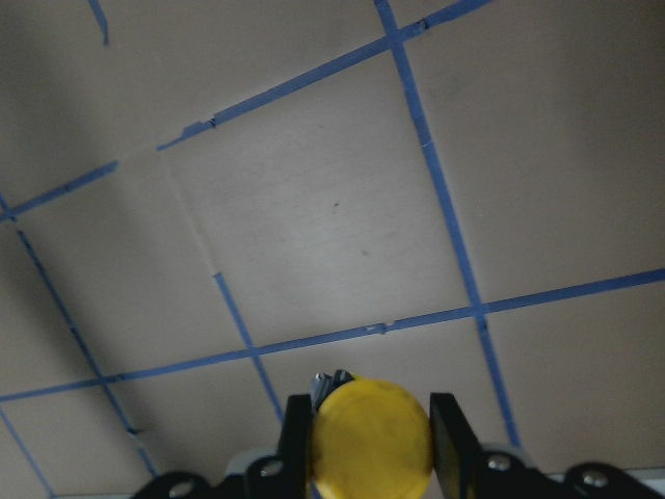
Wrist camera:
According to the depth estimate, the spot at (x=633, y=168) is 0.355 m from the camera.
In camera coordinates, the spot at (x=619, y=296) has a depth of 0.392 m.
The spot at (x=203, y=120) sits 0.446 m from the camera.
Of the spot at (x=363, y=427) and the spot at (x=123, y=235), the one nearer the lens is the spot at (x=363, y=427).
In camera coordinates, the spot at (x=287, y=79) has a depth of 0.408 m.
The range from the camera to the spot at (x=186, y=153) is 0.464 m.
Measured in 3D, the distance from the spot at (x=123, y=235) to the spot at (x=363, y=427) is 0.460 m.
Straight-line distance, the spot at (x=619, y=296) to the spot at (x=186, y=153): 0.403 m.
